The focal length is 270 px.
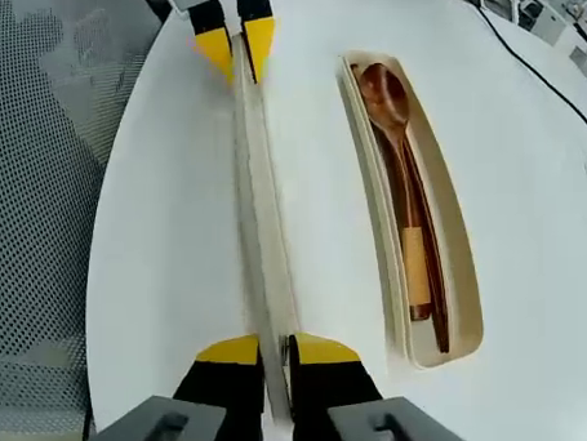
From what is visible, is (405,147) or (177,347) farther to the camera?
(405,147)

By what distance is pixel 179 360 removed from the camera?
0.425 feet

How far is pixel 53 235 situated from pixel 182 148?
0.120m

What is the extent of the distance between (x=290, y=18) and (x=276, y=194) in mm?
241

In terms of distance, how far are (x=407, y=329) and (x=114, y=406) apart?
0.180 metres

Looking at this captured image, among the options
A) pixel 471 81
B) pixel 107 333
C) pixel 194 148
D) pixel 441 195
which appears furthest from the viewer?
pixel 471 81

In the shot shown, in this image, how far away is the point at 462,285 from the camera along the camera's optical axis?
0.135m

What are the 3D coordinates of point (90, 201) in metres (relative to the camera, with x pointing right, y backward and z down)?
(-0.168, -0.182, -0.015)

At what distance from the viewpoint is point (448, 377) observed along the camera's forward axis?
12.9 centimetres

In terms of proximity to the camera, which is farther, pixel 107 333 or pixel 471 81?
pixel 471 81

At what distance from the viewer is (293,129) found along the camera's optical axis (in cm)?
19.0

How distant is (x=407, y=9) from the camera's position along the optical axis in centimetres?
29.9

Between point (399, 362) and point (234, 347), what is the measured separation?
3.90 inches

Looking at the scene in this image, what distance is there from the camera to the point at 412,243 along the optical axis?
148mm

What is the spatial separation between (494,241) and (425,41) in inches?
10.05

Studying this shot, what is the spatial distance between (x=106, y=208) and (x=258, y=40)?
159mm

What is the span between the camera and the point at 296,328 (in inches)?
5.27

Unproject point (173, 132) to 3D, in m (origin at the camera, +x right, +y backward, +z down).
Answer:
(-0.091, -0.187, -0.068)

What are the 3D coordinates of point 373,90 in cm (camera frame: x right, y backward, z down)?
(6.0, -17.7, -9.4)

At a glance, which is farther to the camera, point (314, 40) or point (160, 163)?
point (314, 40)

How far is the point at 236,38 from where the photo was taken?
156mm

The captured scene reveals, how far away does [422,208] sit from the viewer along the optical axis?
0.158 metres

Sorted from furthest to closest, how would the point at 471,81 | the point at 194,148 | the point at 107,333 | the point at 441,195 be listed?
the point at 471,81 > the point at 194,148 > the point at 441,195 > the point at 107,333
